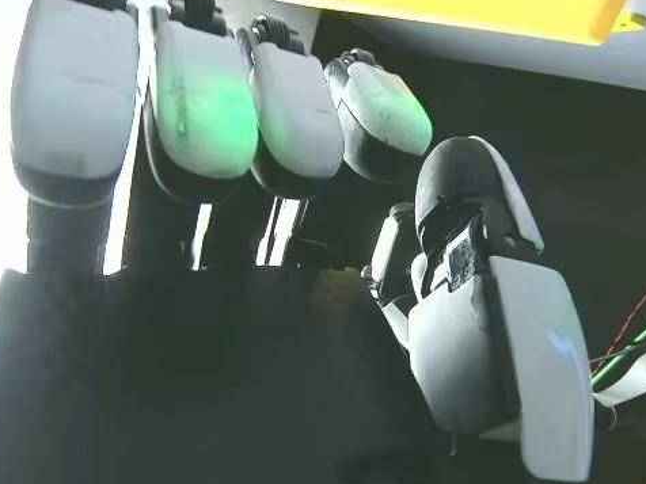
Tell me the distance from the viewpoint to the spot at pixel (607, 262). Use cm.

78.0 cm.

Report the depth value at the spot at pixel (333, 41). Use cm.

67.3 cm.

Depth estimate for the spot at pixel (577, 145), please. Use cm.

78.2 cm.

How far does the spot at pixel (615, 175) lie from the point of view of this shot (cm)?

76.9 cm.

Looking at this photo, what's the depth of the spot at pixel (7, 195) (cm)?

36.0 cm.

